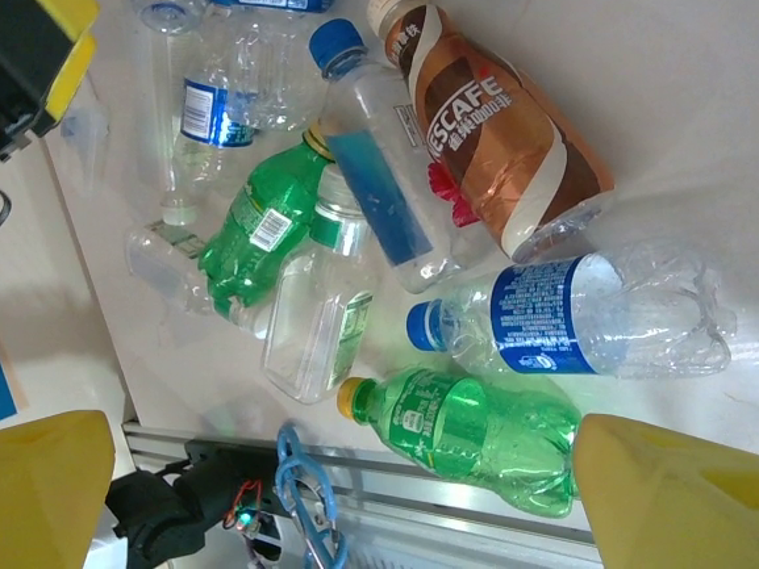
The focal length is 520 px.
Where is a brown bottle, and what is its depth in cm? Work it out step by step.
Location: (525, 168)
Edge pixels: (429, 148), (523, 75)
Apparent size = sqrt((523 - 429)^2 + (148 - 75)^2) = 119 px
True size: about 5.4 cm
Distance from the camera = focal length * true size / apparent size = 520 * 5.4 / 119 = 23.6 cm
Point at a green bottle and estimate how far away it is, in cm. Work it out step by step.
Location: (270, 214)
Edge pixels: (238, 196), (304, 236)
Apparent size = sqrt((304 - 238)^2 + (236 - 196)^2) = 77 px
True size: about 5.4 cm
Distance from the camera = focal length * true size / apparent size = 520 * 5.4 / 77 = 36.5 cm
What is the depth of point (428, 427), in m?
0.292
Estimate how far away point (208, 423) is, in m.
0.603
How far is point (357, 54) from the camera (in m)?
0.300
